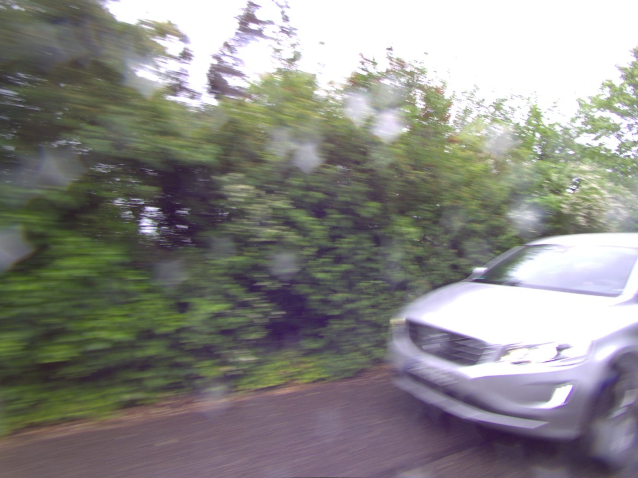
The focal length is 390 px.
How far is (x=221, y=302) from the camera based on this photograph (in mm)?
4129

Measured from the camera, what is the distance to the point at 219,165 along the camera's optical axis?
4716 mm

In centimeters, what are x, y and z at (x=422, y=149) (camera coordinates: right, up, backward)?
(151, 125, -571)

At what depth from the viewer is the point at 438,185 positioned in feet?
18.1

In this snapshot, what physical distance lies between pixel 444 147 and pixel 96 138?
466 cm

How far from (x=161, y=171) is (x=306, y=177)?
1623mm

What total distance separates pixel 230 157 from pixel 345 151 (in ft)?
5.05

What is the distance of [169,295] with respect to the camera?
13.3 ft

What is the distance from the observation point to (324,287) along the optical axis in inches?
181

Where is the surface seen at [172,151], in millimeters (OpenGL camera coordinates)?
(-1395, 798, -3774)

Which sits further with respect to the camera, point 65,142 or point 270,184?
point 270,184

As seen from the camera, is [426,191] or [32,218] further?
[426,191]

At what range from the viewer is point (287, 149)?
14.5 ft

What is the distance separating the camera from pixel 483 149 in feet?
23.8

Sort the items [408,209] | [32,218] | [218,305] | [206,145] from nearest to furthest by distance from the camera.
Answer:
[32,218]
[218,305]
[206,145]
[408,209]

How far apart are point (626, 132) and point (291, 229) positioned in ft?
35.9

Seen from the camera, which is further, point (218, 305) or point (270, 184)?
point (270, 184)

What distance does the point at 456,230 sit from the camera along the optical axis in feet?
18.7

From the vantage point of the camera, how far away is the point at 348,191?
4.74 metres

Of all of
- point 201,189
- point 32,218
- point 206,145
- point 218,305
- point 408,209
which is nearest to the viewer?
point 32,218

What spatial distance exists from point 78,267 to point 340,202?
8.99ft

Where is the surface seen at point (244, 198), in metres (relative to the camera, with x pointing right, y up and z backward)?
(-0.81, 0.43, -4.30)

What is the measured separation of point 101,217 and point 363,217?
2817 mm
